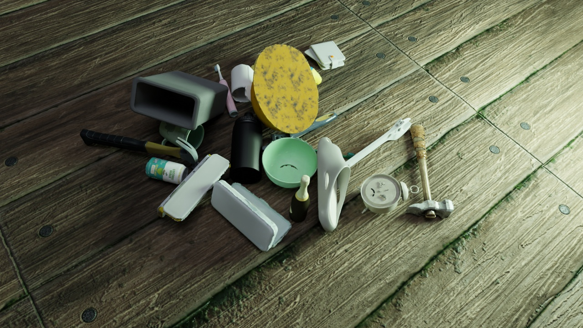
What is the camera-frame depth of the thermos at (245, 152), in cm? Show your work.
Edge pixels: (247, 112), (245, 183)
Actual size across the view ≈ 19.9 cm
Apparent size = √((247 − 245)² + (183 − 112)²) = 71 px
Focal length ≈ 420 px
Distance from the camera = focal length × actual size ÷ apparent size = 420 × 19.9 ÷ 71 = 117.7 cm
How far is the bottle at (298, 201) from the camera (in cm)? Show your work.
Edge pixels: (307, 175), (295, 222)
Actual size across the view ≈ 11.9 cm
Apparent size = √((307 − 295)² + (222 − 175)²) = 49 px
Distance from the camera = focal length × actual size ÷ apparent size = 420 × 11.9 ÷ 49 = 102.0 cm
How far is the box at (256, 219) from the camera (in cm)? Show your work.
Edge pixels: (213, 184), (280, 240)
Actual size across the view ≈ 22.3 cm
Apparent size = √((280 − 213)² + (240 − 184)²) = 87 px
Distance from the camera = focal length × actual size ÷ apparent size = 420 × 22.3 ÷ 87 = 107.7 cm
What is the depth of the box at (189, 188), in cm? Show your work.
Edge pixels: (220, 155), (163, 217)
Actual size across the view ≈ 21.6 cm
Apparent size = √((220 − 163)² + (217 − 155)²) = 84 px
Distance from the camera = focal length × actual size ÷ apparent size = 420 × 21.6 ÷ 84 = 108.0 cm
